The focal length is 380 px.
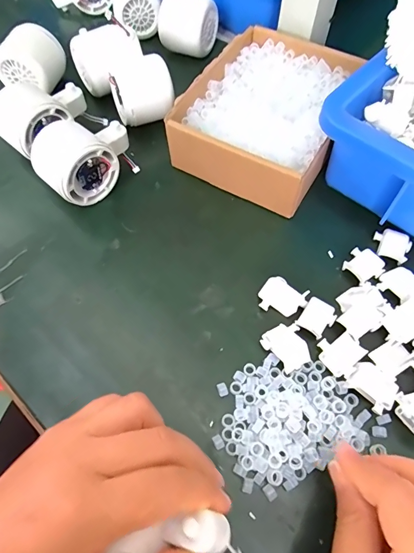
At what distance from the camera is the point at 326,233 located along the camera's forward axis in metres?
0.335

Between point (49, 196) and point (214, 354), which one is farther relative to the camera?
point (49, 196)

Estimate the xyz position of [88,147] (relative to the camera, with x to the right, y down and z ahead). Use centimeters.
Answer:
(-9.5, -10.3, 30.6)

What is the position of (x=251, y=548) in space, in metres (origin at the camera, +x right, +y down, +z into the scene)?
(0.027, 0.162, 0.228)

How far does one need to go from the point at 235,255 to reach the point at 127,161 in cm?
14.2

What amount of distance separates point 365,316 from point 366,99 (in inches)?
6.56

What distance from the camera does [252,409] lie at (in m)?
0.259

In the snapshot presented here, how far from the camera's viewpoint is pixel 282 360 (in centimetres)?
27.4

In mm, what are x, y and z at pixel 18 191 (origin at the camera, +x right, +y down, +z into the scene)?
(-174, -79, 353)

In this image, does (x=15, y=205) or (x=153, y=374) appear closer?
(x=153, y=374)

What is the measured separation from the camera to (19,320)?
29.3 cm

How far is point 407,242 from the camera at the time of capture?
0.319 metres

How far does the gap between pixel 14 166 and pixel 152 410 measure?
29.1 centimetres

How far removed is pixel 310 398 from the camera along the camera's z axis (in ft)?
0.853

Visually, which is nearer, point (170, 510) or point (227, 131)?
point (170, 510)

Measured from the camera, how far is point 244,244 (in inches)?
13.02

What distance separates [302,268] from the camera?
31.7 centimetres

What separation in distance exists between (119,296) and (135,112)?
185 mm

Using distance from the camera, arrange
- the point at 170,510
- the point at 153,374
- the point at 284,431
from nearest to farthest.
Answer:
the point at 170,510
the point at 284,431
the point at 153,374

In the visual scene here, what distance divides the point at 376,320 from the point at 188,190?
0.198m

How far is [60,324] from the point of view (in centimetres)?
29.3

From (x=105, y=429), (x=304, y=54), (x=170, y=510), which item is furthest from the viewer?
(x=304, y=54)

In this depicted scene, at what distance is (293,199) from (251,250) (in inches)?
2.14
